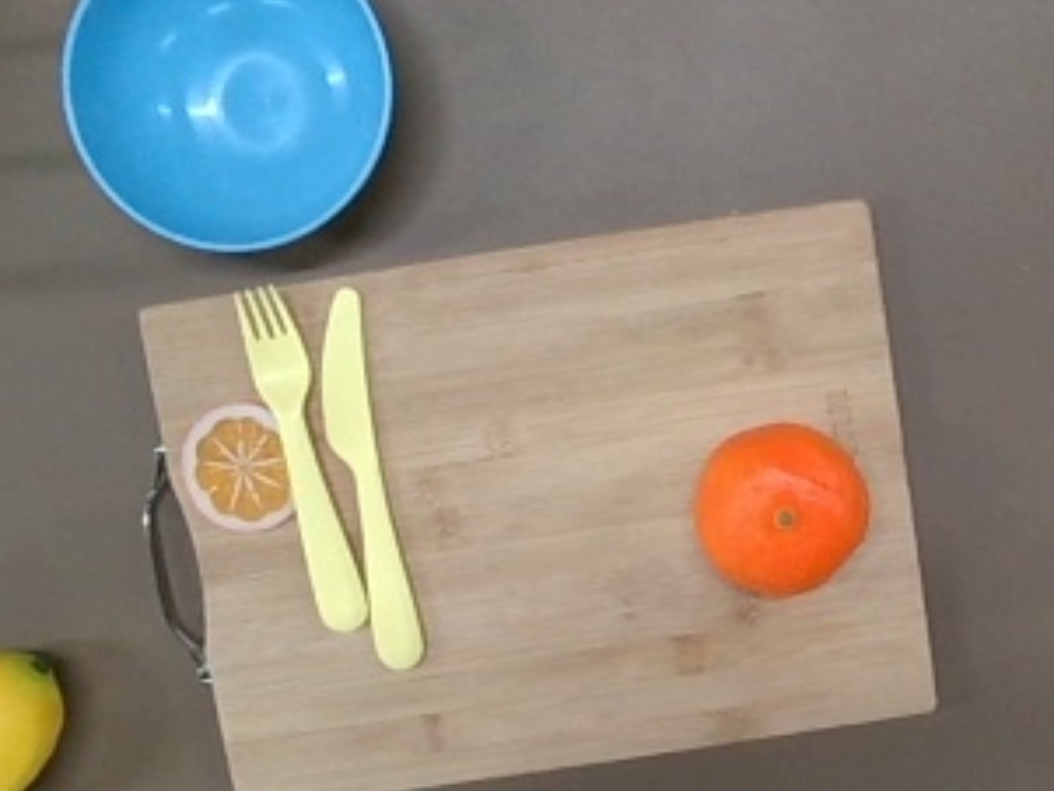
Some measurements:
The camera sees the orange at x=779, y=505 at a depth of 56 cm.
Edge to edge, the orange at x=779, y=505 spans 7 cm.
